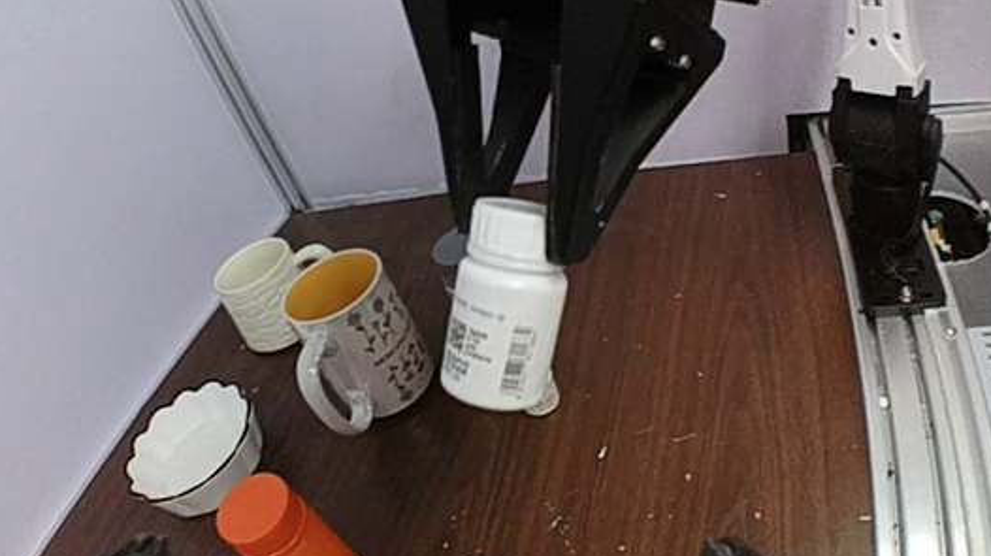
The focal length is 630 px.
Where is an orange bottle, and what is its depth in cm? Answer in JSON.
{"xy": [268, 523], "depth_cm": 33.3}
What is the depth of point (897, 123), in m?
0.351
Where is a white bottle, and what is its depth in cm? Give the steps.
Position in the image: (511, 291)
Edge pixels: (489, 407), (526, 203)
Span in the image = √((526 − 489)² + (407 − 203)²) = 207 px
Physical span ≈ 5.8 cm
Depth = focal length × physical span ÷ span in the image = 630 × 5.8 ÷ 207 = 17.7 cm
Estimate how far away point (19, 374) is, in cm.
56.6
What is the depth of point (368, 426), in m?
0.518
